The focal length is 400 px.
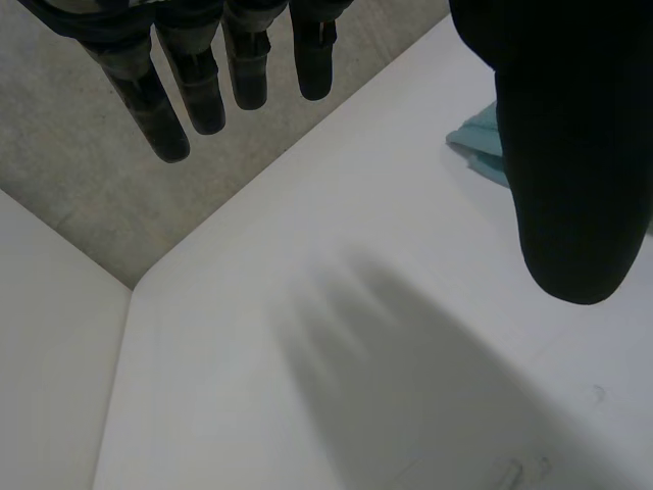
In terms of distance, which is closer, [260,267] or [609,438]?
[609,438]

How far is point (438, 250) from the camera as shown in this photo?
0.258 meters

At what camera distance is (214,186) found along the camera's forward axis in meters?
0.636

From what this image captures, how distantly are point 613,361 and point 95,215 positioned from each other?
640mm

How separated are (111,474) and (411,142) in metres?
0.387

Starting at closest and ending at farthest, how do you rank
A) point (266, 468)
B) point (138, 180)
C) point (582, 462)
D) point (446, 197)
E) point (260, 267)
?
point (582, 462) < point (266, 468) < point (446, 197) < point (260, 267) < point (138, 180)

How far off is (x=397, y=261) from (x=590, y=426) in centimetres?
15.1

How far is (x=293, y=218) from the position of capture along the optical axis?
433 millimetres

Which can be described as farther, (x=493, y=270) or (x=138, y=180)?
(x=138, y=180)

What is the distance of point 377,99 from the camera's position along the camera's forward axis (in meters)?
0.556

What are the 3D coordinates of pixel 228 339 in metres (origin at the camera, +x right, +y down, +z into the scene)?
(-0.085, 0.078, 0.341)

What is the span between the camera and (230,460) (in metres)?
0.241

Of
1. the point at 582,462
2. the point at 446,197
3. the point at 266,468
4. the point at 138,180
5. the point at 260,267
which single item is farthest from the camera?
the point at 138,180

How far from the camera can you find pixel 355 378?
225 millimetres

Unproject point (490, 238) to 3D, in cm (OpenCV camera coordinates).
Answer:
(9.7, -0.6, 23.8)

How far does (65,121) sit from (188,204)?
194mm

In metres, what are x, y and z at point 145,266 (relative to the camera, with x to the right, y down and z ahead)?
(-0.293, 0.030, 0.643)

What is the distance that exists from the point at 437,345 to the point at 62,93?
579mm

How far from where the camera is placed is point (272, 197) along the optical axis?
52.8 cm

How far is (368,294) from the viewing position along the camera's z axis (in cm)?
26.9

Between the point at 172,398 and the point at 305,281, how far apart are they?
5.80 inches

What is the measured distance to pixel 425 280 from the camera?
246mm

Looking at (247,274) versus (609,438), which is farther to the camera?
(247,274)
